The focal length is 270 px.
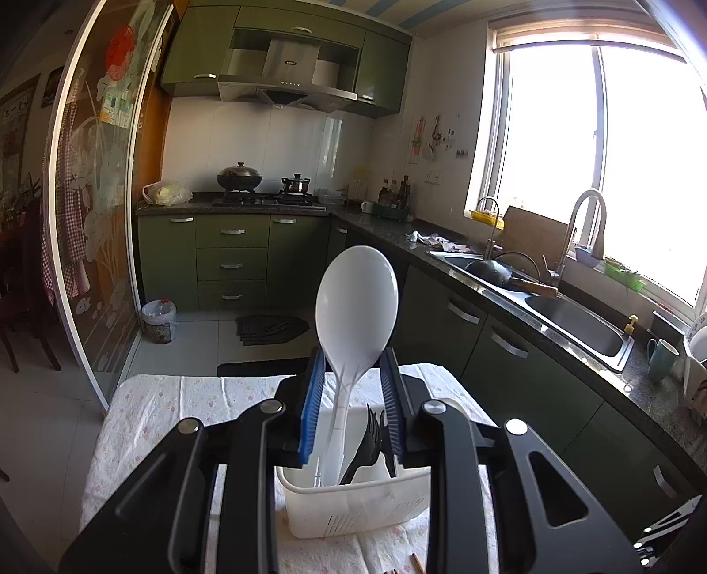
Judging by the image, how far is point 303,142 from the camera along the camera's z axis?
195.4cm

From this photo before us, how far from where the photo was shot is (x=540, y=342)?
1.671ft

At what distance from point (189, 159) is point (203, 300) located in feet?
3.59

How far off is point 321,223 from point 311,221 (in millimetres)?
67

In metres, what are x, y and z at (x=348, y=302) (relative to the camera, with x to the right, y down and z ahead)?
(-0.001, 0.006, 0.118)

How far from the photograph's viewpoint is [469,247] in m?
1.28

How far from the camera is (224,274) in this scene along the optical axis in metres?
1.62

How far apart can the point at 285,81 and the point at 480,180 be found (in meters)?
1.35

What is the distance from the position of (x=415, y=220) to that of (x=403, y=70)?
125.6 cm

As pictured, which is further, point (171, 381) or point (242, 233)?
point (242, 233)

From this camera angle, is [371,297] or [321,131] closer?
[371,297]

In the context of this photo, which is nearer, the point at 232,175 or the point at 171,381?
the point at 171,381

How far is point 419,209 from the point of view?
5.802 ft

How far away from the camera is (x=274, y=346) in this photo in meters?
1.62

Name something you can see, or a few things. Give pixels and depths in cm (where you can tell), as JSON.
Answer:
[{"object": "bin", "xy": [158, 319], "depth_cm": 132.3}, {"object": "white utensil caddy", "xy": [353, 503], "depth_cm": 13.8}, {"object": "sink", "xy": [569, 317], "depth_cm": 75.0}, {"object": "white rice spoon", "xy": [355, 309], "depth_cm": 11.8}, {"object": "glass sliding door", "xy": [102, 220]}, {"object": "stove", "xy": [264, 196]}]

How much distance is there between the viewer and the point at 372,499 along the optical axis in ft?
0.46

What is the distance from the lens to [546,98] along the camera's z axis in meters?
0.90

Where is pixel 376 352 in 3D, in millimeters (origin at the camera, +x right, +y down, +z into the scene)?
(11, 27, 115)
